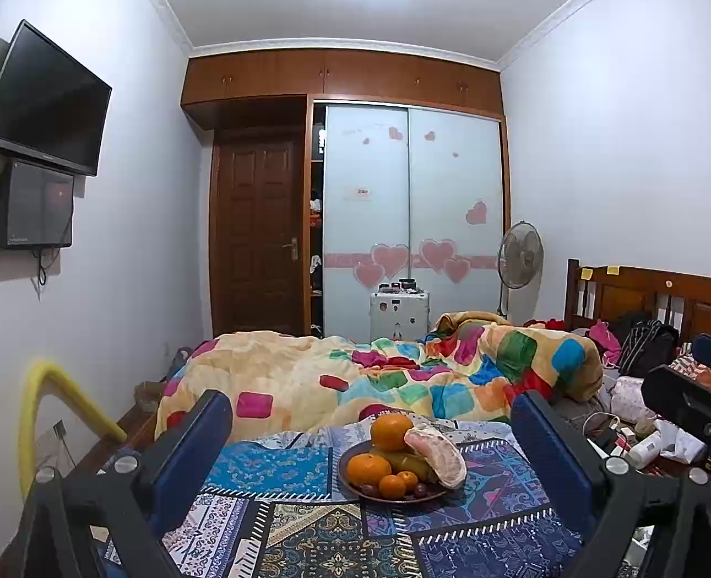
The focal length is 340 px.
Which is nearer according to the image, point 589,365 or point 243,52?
point 589,365

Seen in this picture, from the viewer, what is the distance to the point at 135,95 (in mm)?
1410

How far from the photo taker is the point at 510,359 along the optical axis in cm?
92.7

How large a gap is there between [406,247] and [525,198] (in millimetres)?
956

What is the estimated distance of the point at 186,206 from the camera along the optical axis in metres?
2.485

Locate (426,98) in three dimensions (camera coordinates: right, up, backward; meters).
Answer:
(0.523, 1.452, -2.251)

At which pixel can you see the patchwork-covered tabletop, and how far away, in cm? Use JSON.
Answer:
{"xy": [338, 557], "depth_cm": 29.3}

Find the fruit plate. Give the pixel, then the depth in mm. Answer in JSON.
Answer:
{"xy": [371, 493], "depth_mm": 391}

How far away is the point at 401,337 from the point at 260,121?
2159 millimetres

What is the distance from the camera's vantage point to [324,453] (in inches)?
21.02

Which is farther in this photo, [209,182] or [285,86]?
[209,182]

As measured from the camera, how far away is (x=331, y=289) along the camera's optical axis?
238.4 cm

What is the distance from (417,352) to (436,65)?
226.0 centimetres

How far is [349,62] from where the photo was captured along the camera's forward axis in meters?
2.164

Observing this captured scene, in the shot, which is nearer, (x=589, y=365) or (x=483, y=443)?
(x=483, y=443)

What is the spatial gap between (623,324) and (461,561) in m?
1.379

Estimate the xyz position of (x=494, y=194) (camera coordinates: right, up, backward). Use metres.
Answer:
(1.069, 0.735, -2.393)

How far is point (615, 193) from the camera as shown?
4.217 ft

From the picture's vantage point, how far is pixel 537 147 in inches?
76.77
